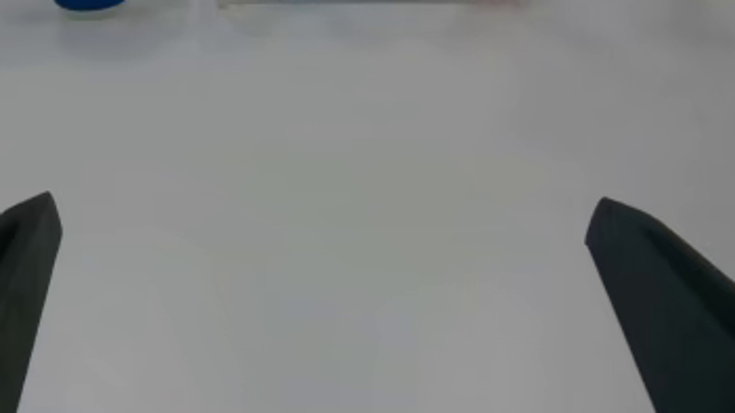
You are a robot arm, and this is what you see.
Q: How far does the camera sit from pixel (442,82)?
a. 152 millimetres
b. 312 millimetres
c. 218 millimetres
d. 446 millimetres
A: d. 446 millimetres
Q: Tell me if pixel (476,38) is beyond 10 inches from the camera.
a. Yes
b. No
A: a. Yes
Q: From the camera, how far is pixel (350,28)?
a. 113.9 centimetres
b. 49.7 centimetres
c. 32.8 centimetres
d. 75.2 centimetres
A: b. 49.7 centimetres
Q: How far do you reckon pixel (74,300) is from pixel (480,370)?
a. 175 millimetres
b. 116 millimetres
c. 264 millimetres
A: a. 175 millimetres
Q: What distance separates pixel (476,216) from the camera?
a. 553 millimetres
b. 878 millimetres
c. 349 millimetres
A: c. 349 millimetres
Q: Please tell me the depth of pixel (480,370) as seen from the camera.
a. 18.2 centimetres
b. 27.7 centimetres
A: b. 27.7 centimetres
